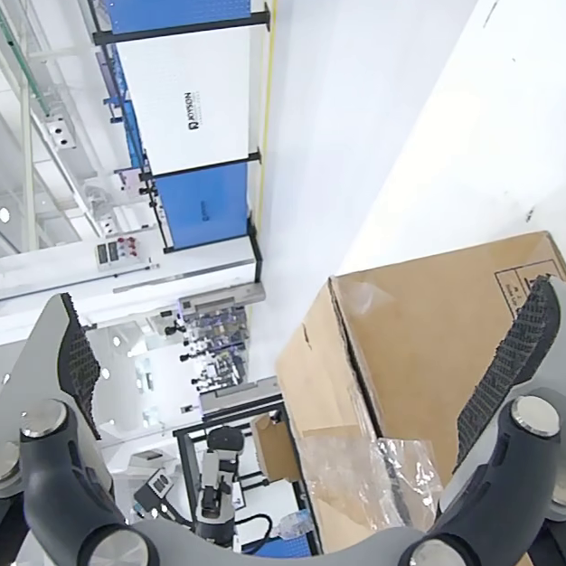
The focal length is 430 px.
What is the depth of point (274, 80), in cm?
324.4
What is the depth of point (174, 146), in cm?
376.5
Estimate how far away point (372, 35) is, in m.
1.689
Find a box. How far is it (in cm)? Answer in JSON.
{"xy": [273, 442], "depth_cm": 151.1}
